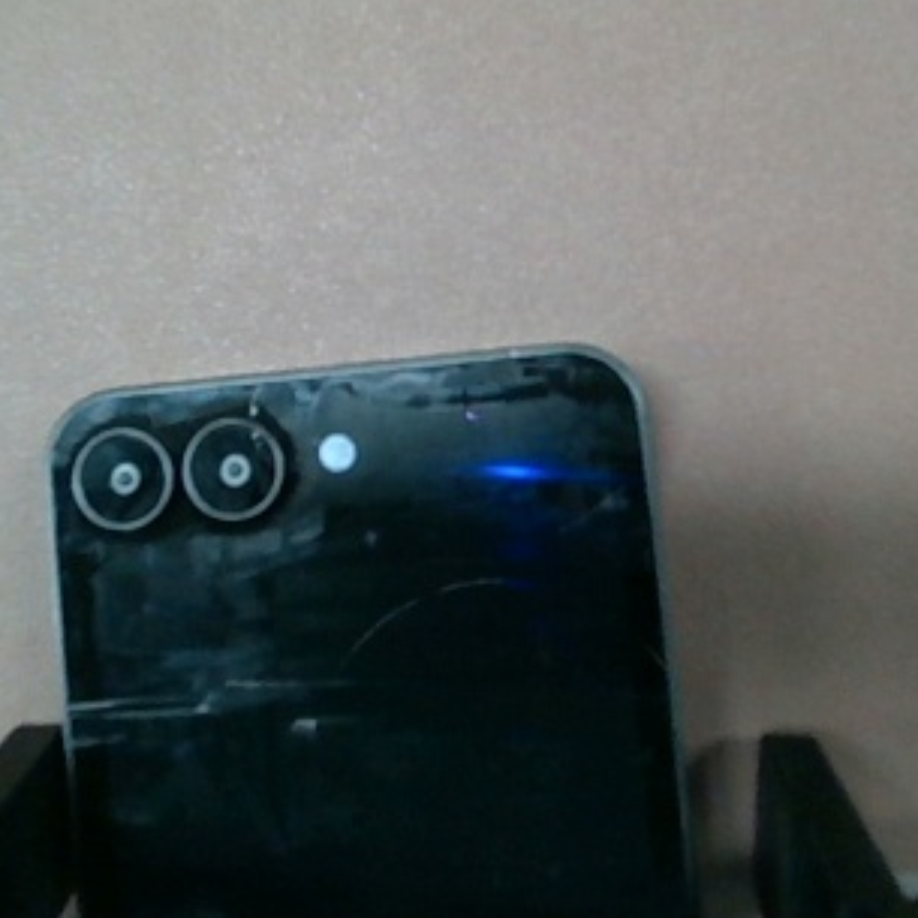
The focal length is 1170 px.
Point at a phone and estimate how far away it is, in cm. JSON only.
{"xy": [371, 717], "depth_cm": 13.6}
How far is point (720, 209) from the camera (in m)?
0.150
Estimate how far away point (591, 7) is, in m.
0.152
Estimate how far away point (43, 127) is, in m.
0.155
